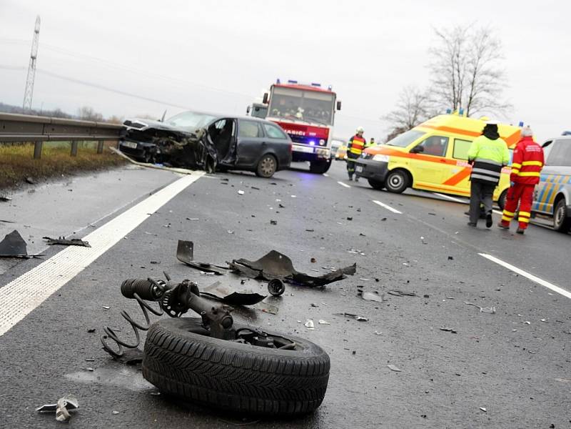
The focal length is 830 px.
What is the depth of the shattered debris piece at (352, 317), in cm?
563.7
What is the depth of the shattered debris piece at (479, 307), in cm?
656.2
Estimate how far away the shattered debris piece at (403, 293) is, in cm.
680.5
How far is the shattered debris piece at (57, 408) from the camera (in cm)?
316.8
